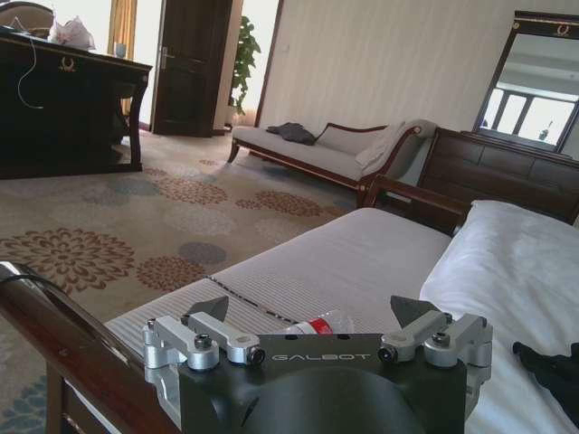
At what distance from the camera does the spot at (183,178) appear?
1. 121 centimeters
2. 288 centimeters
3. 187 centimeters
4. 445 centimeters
2.
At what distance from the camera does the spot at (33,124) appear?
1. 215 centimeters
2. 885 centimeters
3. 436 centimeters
1.
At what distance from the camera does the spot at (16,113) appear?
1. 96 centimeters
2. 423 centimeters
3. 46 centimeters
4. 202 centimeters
4.
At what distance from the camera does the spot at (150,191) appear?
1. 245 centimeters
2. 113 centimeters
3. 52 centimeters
1.
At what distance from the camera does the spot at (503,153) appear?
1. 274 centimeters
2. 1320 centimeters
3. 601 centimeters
1.
